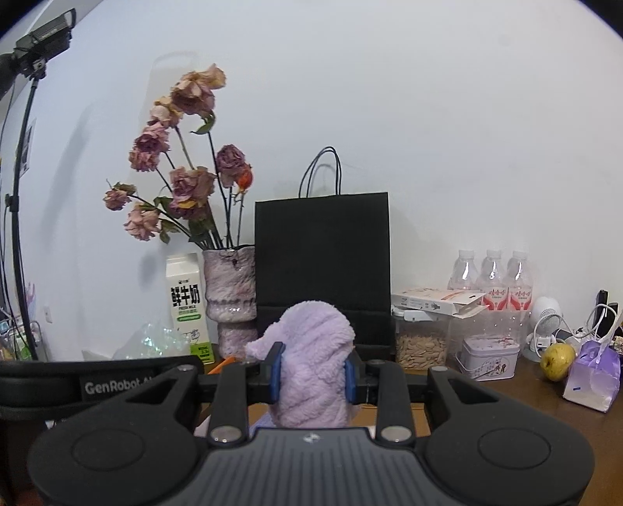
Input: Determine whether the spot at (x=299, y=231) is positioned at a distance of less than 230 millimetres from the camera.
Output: No
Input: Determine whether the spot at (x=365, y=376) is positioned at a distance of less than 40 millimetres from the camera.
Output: No
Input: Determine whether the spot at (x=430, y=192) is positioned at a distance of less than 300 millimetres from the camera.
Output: No
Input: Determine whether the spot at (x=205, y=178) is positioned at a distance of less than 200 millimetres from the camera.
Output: No
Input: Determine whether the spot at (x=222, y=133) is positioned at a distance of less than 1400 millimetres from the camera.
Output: Yes
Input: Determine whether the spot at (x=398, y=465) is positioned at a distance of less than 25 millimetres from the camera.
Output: No
